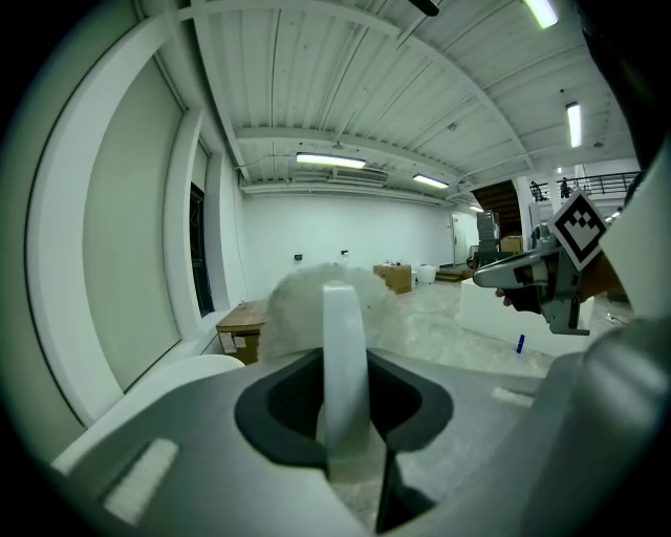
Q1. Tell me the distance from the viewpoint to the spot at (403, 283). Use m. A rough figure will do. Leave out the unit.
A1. 3.40

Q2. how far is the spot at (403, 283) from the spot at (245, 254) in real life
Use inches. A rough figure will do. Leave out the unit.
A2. 131

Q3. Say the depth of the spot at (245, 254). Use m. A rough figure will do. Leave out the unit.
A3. 2.79

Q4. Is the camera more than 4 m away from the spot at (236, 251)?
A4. No

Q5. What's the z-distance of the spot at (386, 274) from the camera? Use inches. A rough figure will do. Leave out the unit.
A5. 139

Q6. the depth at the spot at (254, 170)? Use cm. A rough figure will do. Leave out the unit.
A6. 258

